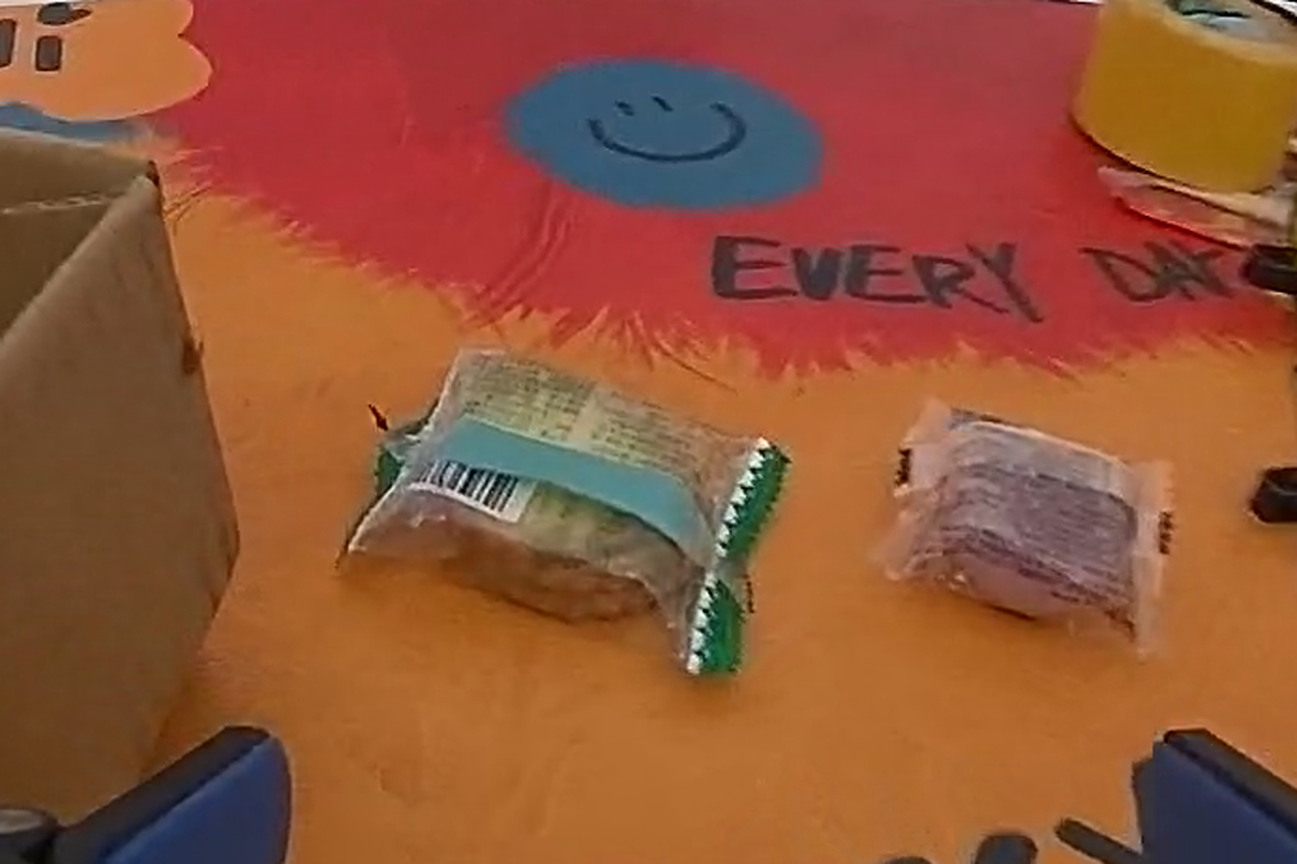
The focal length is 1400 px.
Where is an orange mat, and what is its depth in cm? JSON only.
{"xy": [550, 767], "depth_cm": 23.4}
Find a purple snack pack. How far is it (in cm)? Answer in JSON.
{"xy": [1022, 525], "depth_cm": 26.7}
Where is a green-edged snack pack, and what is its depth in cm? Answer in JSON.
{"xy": [566, 499], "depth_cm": 25.4}
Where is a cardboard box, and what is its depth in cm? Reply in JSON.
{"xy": [59, 454], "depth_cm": 15.6}
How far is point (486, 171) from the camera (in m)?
0.37
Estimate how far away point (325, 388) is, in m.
0.29
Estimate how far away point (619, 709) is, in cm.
24.5
